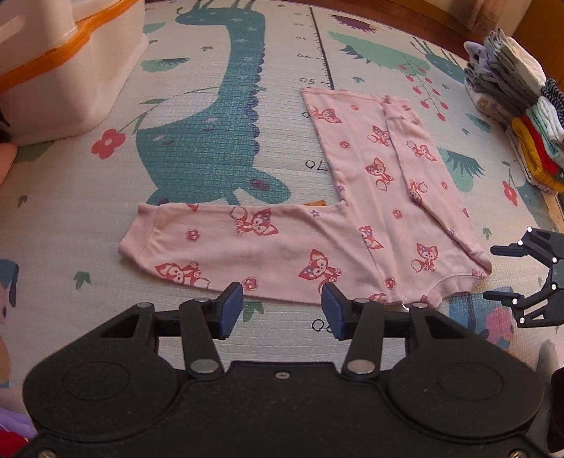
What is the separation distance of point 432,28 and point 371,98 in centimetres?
114.0

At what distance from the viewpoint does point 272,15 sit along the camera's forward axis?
580 millimetres

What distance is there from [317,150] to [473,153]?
0.373 m

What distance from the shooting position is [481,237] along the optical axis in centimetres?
35.1

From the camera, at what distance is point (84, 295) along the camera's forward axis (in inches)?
9.29

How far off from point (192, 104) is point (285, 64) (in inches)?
8.48

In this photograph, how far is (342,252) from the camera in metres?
0.303

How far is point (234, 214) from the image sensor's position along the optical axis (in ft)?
0.985

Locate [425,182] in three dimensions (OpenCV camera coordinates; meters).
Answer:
(0.224, -0.073, 0.365)

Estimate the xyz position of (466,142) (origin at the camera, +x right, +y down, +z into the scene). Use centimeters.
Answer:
(40.2, -18.9, 45.4)

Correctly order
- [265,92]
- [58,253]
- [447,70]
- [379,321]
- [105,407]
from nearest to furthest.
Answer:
[105,407] < [379,321] < [58,253] < [265,92] < [447,70]

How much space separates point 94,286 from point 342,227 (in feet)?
0.995

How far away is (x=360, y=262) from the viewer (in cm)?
30.1

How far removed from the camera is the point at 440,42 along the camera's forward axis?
812 mm

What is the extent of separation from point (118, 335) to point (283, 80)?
18.59 inches

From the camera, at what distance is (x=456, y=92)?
0.561 m

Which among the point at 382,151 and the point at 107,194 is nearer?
the point at 107,194

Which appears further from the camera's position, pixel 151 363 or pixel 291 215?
pixel 291 215

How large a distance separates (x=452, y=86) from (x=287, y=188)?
25.79 inches

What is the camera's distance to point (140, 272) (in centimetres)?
26.0

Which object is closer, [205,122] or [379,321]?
[379,321]

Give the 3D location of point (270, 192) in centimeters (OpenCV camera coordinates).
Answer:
(-1.4, -4.5, 32.4)

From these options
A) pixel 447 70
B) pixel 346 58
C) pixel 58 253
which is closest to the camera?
pixel 58 253
